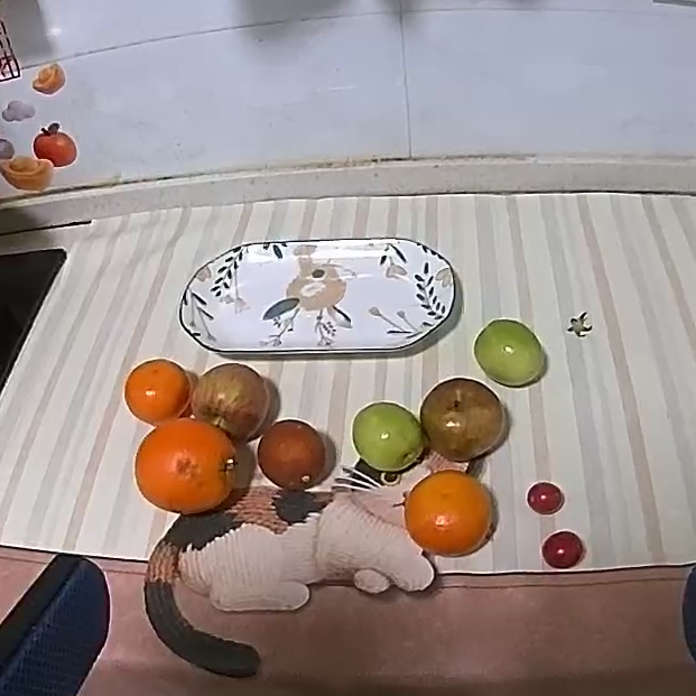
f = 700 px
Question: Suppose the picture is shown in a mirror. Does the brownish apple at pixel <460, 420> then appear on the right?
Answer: No

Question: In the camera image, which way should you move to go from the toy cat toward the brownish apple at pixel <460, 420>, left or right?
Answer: Right

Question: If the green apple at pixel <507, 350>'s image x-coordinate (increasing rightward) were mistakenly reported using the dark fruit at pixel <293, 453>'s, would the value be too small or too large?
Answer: Too small

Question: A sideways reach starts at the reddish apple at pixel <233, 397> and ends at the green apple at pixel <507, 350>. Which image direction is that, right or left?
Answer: Right

